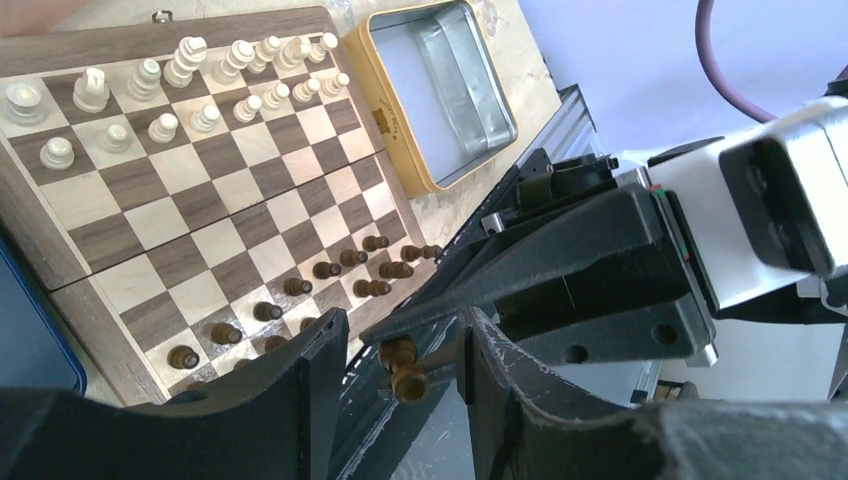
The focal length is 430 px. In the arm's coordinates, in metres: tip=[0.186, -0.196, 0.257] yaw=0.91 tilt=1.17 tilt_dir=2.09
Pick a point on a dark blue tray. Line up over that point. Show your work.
Dark blue tray: pixel (39, 362)
Where the gripper would land: (214, 321)
Error right in the picture ≈ -0.092 m
Error up in the picture ≈ -0.026 m
Picture right, in the arm's axes = (cos(yaw), sin(yaw)) = (cos(0.91), sin(0.91)) = (0.614, 0.790)
Picture up, in the arm's axes = (-sin(yaw), cos(yaw)) = (-0.790, 0.614)
Move = error right × picture right + error up × picture up = -0.092 × (0.614, 0.790) + (-0.026) × (-0.790, 0.614) = (-0.036, -0.089) m
Target = tip + move = (0.186, -0.196) + (-0.036, -0.089) = (0.150, -0.285) m
Distance to move = √((-0.036)² + (-0.089)²) = 0.096 m
Already lined up (within 0.02 m)? 0.096 ≥ 0.02, so no
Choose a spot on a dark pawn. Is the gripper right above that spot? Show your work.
Dark pawn: pixel (266, 310)
Where the gripper would land: (214, 321)
Error right in the picture ≈ 0.034 m
Error up in the picture ≈ 0.009 m
Picture right, in the arm's axes = (cos(yaw), sin(yaw)) = (cos(0.91), sin(0.91)) = (0.614, 0.790)
Picture up, in the arm's axes = (-sin(yaw), cos(yaw)) = (-0.790, 0.614)
Move = error right × picture right + error up × picture up = 0.034 × (0.614, 0.790) + 0.009 × (-0.790, 0.614) = (0.014, 0.032) m
Target = tip + move = (0.186, -0.196) + (0.014, 0.032) = (0.200, -0.164) m
Distance to move = √(0.014² + 0.032²) = 0.035 m
Lined up (within 0.02 m)? 0.035 ≥ 0.02, so no
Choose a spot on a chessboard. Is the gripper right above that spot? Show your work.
Chessboard: pixel (166, 232)
Where the gripper would land: (214, 321)
Error right in the picture ≈ -0.037 m
Error up in the picture ≈ 0.060 m
Picture right, in the arm's axes = (cos(yaw), sin(yaw)) = (cos(0.91), sin(0.91)) = (0.614, 0.790)
Picture up, in the arm's axes = (-sin(yaw), cos(yaw)) = (-0.790, 0.614)
Move = error right × picture right + error up × picture up = -0.037 × (0.614, 0.790) + 0.060 × (-0.790, 0.614) = (-0.070, 0.008) m
Target = tip + move = (0.186, -0.196) + (-0.070, 0.008) = (0.116, -0.188) m
Distance to move = √((-0.070)² + 0.008²) = 0.070 m
Lined up (within 0.02 m)? 0.070 ≥ 0.02, so no
